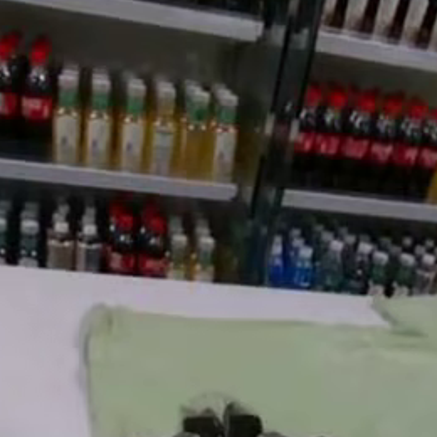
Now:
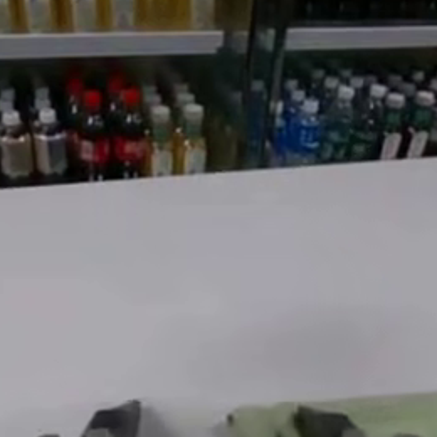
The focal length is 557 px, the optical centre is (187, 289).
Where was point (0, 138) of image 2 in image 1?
[50, 241]
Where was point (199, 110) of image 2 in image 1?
[211, 242]
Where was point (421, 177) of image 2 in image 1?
[306, 299]
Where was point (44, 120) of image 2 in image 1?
[86, 232]
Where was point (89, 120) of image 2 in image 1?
[122, 237]
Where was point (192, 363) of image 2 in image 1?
[105, 364]
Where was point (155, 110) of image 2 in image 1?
[176, 237]
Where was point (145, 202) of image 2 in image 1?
[114, 284]
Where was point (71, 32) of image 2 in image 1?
[119, 172]
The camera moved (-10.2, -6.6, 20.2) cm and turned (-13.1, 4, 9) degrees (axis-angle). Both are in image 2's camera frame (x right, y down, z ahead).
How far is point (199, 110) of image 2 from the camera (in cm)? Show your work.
Match in image 1: (211, 242)
Lens distortion: small
Corrected for the turn = (211, 242) rotated by (13.1, -4, -9) degrees = (154, 109)
Disparity in x = 154 - 199 = -45 px
Pixels from centre = 154 - 187 = -33 px
Depth = (focal length * move right - pixels from centre * move ahead) / disparity = (557 * (-10.2) - (-33) * 20.2) / (-45) = (-5681.4 - (-666.6)) / (-45) = -5014.8 / (-45) = 111.4 cm
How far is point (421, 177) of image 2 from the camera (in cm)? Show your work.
Match in image 1: (306, 299)
Lens distortion: small
Corrected for the turn = (306, 299) rotated by (13.1, -4, -9) degrees = (258, 155)
Disparity in x = 258 - 421 = -163 px
Pixels from centre = 258 - 187 = 71 px
Depth = (focal length * move right - pixels from centre * move ahead) / disparity = (557 * (-10.2) - 71 * 20.2) / (-163) = (-5681.4 - 1434.2) / (-163) = -7115.6 / (-163) = 43.7 cm
